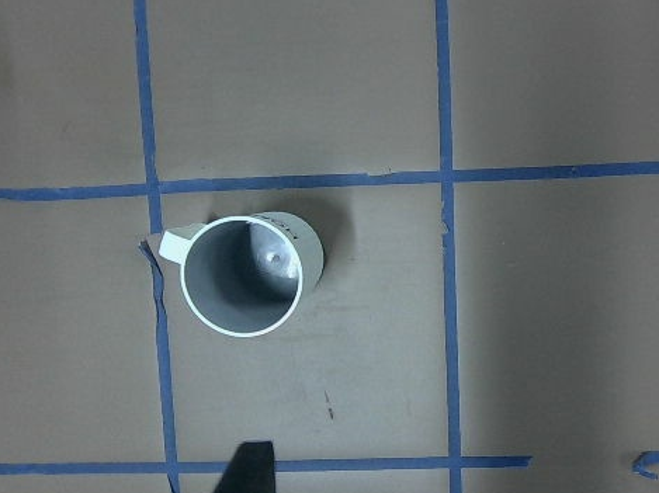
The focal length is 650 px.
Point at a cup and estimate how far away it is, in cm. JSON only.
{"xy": [250, 267], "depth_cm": 53.8}
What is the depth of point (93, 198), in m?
0.54
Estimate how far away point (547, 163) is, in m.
0.52
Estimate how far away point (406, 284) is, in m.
0.54
